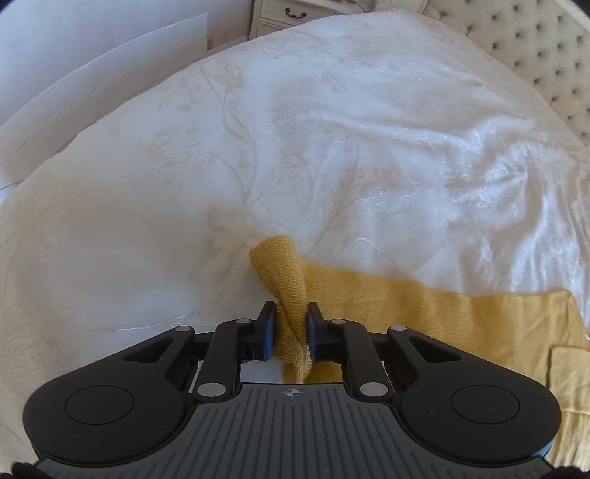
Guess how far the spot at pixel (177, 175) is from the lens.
About 0.168 m.
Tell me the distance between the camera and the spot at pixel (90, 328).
About 0.105 m.
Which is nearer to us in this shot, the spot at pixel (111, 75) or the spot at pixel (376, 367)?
The spot at pixel (376, 367).
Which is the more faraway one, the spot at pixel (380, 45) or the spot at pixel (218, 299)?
The spot at pixel (380, 45).
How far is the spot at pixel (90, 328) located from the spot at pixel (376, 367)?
About 0.130 m.
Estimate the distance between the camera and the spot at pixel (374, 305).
About 0.179 m.
